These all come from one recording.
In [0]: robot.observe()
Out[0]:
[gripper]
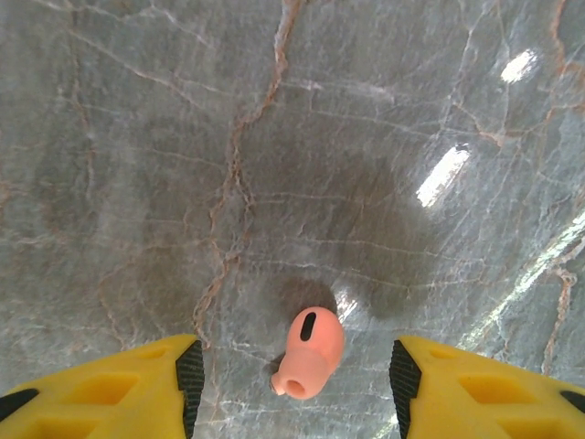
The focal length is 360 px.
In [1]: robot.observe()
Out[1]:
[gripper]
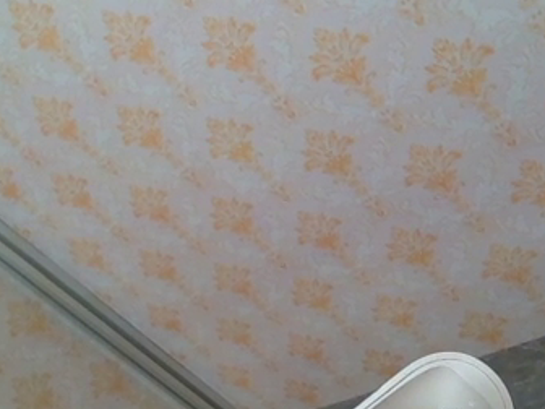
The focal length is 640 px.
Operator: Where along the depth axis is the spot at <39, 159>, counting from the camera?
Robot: about 0.724 meters
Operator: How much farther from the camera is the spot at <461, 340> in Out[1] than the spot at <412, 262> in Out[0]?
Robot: 0.564 meters
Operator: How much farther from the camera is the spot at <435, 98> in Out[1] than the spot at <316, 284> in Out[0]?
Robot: 0.408 meters
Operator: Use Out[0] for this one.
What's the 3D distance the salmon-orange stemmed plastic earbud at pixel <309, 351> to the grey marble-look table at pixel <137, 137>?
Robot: about 0.066 meters
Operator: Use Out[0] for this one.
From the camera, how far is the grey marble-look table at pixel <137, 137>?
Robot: about 0.078 meters
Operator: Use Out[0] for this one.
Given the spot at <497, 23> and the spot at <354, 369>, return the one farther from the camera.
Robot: the spot at <354, 369>
